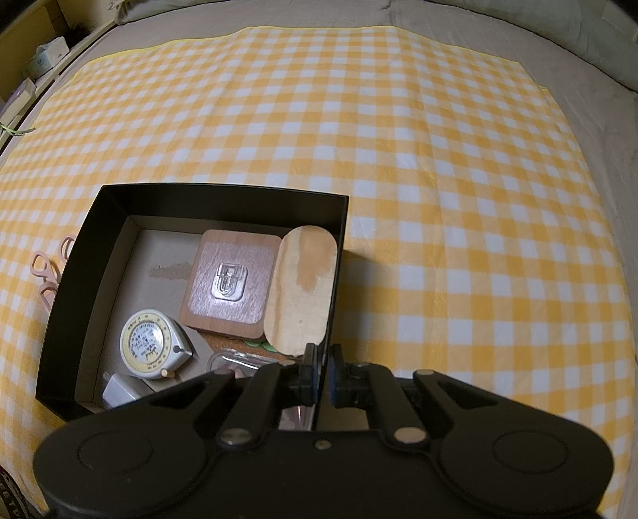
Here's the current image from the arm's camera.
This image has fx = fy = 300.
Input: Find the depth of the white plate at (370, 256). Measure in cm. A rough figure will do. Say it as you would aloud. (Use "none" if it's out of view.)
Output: none
